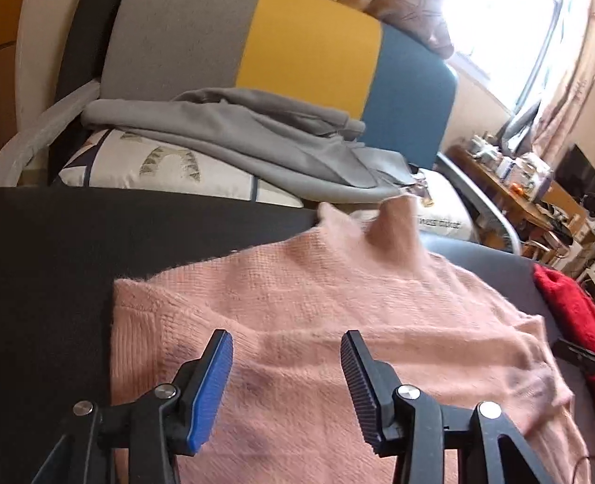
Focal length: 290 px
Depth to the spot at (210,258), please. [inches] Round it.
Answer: 9
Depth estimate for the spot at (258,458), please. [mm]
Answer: 115
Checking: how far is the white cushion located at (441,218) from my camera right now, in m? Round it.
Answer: 0.74
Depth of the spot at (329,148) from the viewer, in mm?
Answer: 693
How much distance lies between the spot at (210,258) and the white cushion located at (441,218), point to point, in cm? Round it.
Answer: 70
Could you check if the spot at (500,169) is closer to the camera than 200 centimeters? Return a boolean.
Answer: true
